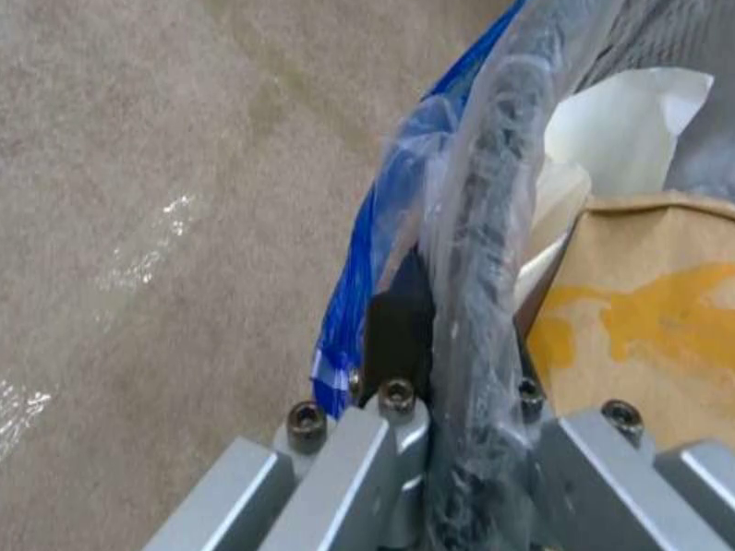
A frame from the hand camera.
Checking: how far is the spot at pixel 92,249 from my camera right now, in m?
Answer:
Around 0.481 m.
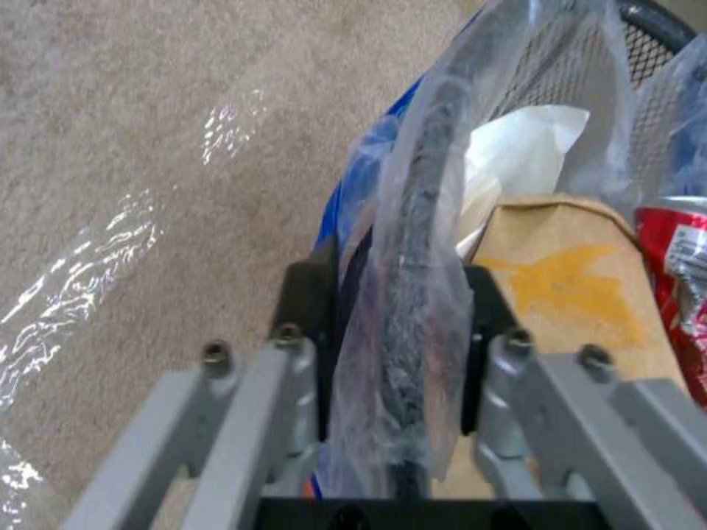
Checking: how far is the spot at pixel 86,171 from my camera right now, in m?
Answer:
Around 0.292 m.
